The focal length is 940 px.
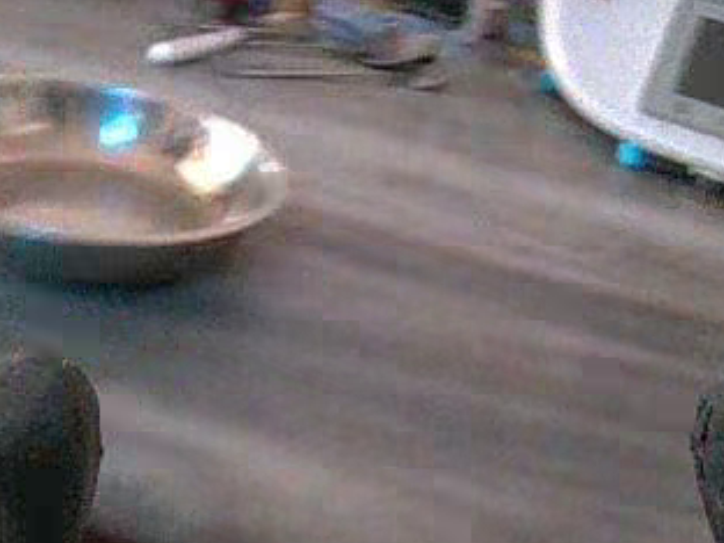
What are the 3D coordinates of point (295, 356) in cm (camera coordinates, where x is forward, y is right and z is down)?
(27.2, -1.9, 2.5)

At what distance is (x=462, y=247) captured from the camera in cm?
37.2

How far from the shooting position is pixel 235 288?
299 millimetres

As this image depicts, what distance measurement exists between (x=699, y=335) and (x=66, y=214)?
0.755 ft

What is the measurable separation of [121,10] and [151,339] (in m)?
0.366

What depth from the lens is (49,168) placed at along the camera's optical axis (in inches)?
13.45

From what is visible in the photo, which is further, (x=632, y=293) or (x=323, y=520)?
(x=632, y=293)

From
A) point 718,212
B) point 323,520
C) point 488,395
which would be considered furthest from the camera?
point 718,212

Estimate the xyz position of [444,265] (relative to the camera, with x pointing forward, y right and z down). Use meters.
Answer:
(0.352, 0.030, -0.002)

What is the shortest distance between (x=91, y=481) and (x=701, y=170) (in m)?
0.487

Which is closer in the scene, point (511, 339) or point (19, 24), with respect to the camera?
point (511, 339)

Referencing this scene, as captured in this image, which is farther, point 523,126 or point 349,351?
point 523,126

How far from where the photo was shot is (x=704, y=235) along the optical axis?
0.453m

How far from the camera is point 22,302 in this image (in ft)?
0.867

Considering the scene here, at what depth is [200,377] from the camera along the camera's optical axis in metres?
0.252

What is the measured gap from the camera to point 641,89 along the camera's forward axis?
0.534 m

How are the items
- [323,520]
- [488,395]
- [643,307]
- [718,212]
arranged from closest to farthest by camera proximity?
[323,520] → [488,395] → [643,307] → [718,212]

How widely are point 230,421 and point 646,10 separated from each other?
40.8 centimetres

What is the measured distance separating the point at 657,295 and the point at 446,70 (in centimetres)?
28.4

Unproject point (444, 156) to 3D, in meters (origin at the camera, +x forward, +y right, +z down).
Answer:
(0.466, 0.039, -0.055)

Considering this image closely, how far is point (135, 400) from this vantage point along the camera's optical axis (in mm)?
237

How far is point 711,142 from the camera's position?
1.710ft
